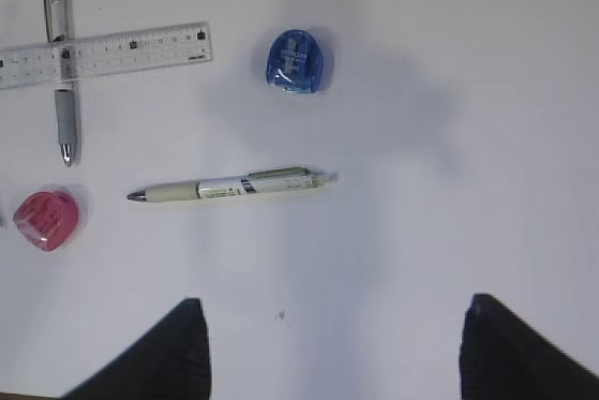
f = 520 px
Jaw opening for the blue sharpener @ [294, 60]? 3.8 centimeters
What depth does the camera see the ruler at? 39.1 centimeters
